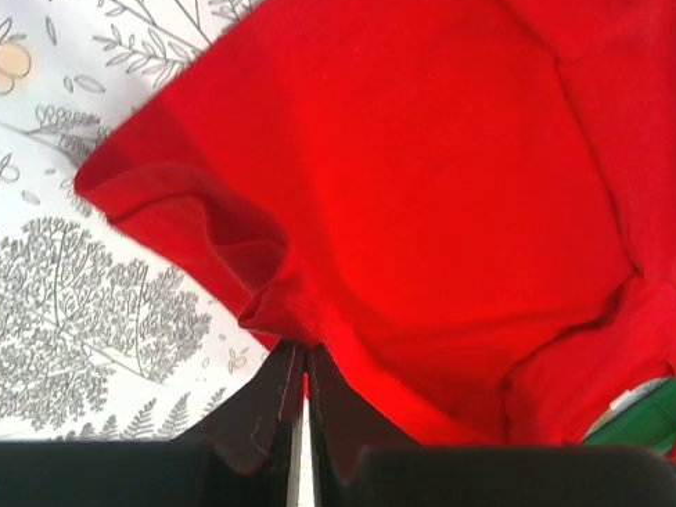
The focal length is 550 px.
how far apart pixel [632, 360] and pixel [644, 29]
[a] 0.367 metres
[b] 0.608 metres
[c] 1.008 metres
[a] 0.367 metres
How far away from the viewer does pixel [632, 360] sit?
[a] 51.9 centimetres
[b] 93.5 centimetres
[a] 51.9 centimetres
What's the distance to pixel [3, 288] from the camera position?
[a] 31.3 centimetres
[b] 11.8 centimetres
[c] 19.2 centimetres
[c] 19.2 centimetres
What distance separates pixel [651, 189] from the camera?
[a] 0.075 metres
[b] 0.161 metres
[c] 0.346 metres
[c] 0.346 metres
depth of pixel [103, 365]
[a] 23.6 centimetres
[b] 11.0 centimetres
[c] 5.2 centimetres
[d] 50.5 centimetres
[a] 23.6 centimetres
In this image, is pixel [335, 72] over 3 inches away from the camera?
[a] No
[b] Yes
[b] Yes
